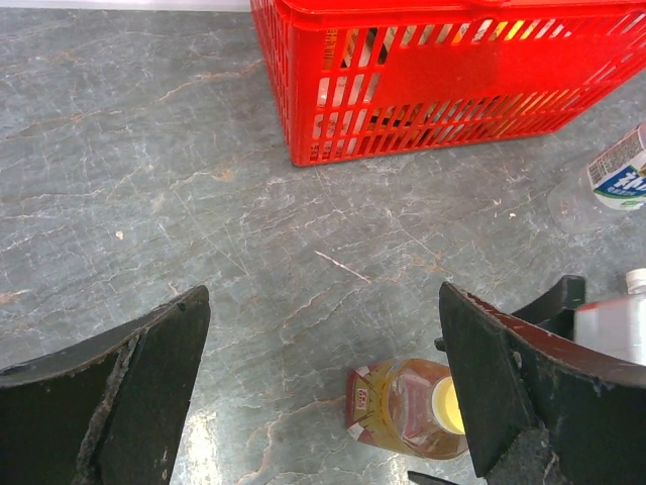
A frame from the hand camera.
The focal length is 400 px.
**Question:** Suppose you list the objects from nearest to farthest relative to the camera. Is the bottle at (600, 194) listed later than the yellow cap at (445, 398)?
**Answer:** Yes.

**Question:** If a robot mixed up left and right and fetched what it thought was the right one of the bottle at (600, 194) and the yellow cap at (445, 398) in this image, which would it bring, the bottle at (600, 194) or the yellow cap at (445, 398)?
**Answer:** The yellow cap.

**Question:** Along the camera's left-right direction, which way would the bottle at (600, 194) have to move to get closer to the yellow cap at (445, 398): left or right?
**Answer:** Left.

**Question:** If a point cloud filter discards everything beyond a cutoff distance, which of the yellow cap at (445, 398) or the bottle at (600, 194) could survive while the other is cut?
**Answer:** The yellow cap.

